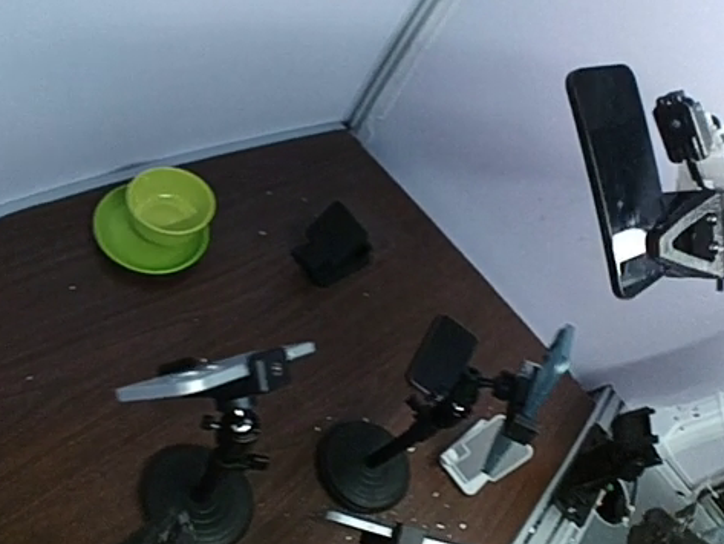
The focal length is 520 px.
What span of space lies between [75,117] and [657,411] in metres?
0.854

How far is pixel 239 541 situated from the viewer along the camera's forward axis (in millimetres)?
454

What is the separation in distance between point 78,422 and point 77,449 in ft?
0.096

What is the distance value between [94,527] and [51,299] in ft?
0.837

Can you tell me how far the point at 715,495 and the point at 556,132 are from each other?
74.8cm

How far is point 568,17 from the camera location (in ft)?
2.311

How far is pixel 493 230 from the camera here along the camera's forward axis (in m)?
0.915

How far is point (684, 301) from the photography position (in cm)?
71.2

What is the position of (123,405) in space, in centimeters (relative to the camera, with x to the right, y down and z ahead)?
(-25.1, 13.6, 48.7)

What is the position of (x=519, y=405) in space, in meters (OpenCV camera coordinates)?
(0.127, 0.109, 0.395)

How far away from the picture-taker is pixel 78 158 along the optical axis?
1.982 feet

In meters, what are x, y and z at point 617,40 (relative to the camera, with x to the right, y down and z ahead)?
(0.384, -0.358, 0.667)

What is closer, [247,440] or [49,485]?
[247,440]

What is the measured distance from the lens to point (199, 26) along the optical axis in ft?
1.924

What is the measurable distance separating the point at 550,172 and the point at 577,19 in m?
0.261

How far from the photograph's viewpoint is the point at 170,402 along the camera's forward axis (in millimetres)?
515

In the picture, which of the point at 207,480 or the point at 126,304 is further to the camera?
the point at 126,304

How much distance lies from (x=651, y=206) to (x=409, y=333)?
1.544 ft

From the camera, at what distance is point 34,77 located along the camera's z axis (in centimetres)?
46.6

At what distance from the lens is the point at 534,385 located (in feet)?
1.293

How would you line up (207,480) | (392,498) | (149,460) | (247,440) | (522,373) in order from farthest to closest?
(392,498) > (149,460) > (522,373) > (207,480) > (247,440)

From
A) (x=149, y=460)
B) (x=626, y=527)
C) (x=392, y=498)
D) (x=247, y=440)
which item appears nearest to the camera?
(x=247, y=440)

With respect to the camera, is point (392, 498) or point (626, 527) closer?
point (392, 498)
